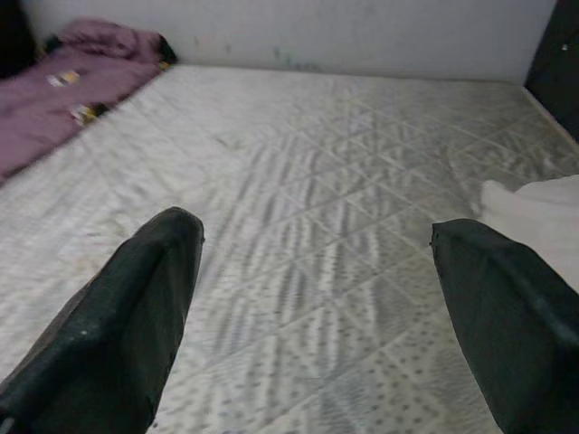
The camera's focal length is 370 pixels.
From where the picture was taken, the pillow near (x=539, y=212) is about 56cm away.
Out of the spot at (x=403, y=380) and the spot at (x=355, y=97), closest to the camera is the spot at (x=403, y=380).
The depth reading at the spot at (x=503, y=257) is 7cm.
